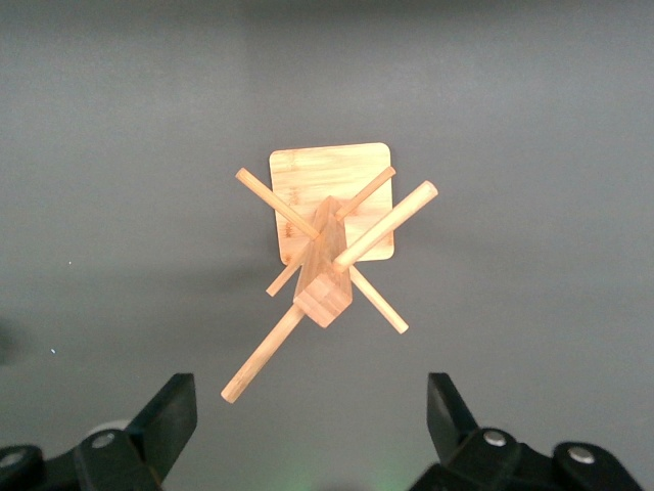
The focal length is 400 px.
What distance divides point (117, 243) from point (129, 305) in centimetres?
9.6

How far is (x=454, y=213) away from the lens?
0.558 metres

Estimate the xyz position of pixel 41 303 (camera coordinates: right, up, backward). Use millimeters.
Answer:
(-439, -86, -596)

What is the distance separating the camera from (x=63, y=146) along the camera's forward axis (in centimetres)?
54.1

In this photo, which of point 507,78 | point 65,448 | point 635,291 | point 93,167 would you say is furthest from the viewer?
point 65,448

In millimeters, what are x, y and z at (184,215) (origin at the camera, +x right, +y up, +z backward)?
(-207, 45, -562)

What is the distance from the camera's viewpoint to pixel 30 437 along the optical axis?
2.142 ft

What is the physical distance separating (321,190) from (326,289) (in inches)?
13.21

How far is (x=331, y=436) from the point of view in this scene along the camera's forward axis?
64.9 cm

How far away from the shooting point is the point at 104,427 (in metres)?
0.648

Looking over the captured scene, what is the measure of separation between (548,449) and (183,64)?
31.94 inches

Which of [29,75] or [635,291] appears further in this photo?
[635,291]

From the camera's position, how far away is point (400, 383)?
0.624m

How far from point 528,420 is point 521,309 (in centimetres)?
19.8

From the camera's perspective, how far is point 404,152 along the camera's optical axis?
53.8 centimetres

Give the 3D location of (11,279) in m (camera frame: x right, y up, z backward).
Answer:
(-0.477, -0.049, -0.587)

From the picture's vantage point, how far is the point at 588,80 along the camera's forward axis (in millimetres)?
513

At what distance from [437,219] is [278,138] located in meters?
0.249

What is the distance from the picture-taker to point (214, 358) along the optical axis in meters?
0.616

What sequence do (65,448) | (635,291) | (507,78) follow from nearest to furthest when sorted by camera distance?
1. (507,78)
2. (635,291)
3. (65,448)

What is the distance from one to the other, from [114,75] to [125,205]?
0.567 feet

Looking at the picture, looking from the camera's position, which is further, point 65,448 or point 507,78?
point 65,448
